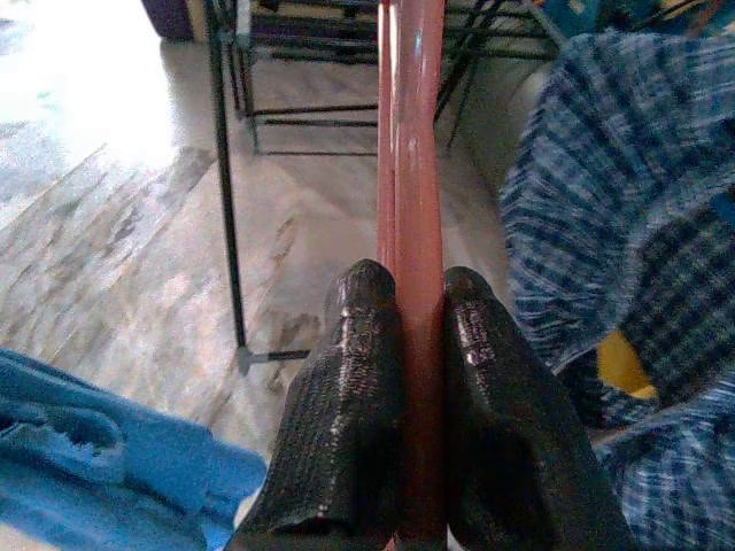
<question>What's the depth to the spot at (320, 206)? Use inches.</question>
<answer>about 44 in</answer>
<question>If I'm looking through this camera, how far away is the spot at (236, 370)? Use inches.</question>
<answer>about 33 in</answer>
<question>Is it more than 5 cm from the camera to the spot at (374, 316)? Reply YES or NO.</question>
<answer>YES</answer>
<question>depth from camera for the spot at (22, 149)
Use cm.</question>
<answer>about 112 cm</answer>
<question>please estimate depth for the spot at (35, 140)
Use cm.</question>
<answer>about 115 cm</answer>
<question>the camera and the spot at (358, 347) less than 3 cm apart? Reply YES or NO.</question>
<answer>NO</answer>
